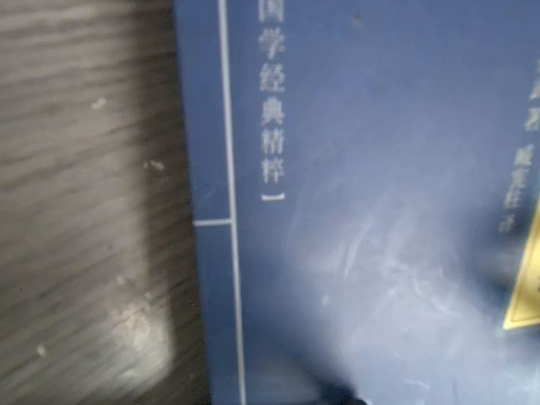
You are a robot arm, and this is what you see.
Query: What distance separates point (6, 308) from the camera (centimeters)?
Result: 5.9 centimeters
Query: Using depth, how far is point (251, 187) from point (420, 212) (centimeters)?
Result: 3.9 centimeters
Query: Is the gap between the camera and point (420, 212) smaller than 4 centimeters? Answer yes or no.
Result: No
